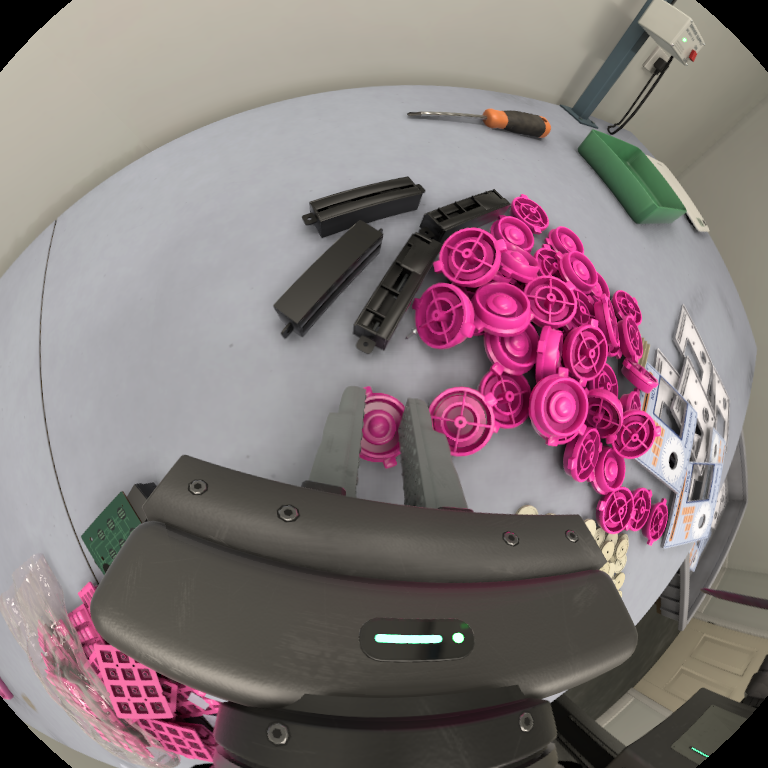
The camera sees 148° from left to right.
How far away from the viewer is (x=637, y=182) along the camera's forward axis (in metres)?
0.225

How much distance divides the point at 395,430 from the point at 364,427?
1.7 cm

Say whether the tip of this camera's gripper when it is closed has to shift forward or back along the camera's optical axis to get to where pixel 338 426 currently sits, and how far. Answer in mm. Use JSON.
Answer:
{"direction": "back", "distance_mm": 42}

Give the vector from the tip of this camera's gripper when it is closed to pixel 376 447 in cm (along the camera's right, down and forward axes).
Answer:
(-0.4, 2.2, 0.8)

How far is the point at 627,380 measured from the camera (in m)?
0.207

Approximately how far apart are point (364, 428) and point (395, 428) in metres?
0.017

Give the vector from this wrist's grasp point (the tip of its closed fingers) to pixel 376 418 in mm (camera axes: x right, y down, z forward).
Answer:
(-3, 5, 5)

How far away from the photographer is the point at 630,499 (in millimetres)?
169

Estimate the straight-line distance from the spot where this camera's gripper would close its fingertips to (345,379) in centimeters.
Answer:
3.4

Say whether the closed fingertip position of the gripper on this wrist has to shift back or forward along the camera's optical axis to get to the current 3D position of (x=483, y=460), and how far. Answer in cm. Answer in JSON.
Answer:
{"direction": "forward", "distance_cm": 2.3}

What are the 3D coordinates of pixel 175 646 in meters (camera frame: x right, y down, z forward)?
(-0.029, 0.037, 0.023)

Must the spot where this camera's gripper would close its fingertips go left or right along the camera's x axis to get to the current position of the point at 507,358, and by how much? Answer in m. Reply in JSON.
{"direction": "right", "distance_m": 0.073}

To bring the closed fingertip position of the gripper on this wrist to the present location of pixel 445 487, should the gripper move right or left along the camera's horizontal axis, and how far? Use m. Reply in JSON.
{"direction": "right", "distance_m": 0.020}

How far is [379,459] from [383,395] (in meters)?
0.035

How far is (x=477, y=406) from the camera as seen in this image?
16.2 cm

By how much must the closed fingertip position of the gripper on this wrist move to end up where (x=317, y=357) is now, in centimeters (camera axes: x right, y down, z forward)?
(-3.9, -2.9, 2.1)

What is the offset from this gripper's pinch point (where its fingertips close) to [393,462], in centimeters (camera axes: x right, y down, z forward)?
(0.6, 3.0, 0.9)

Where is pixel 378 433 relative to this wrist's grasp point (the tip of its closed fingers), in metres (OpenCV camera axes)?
(-0.002, 0.013, 0.004)

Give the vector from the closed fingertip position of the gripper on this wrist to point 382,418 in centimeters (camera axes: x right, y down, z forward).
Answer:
(0.0, 0.5, 0.6)

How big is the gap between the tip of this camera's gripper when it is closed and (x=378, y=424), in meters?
0.010
